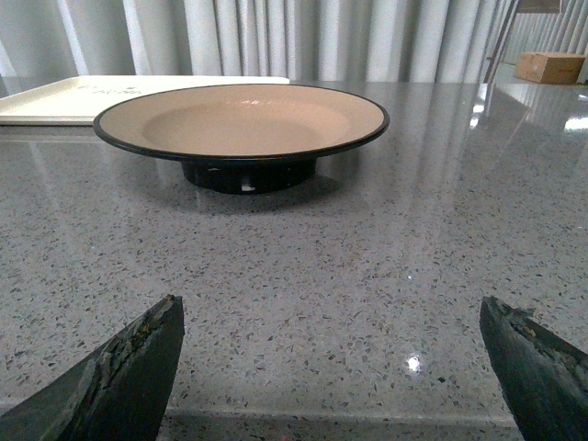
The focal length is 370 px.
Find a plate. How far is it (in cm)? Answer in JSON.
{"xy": [245, 132], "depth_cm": 34.1}
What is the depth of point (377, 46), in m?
0.680
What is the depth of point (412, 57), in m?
0.693
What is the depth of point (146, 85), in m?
0.613
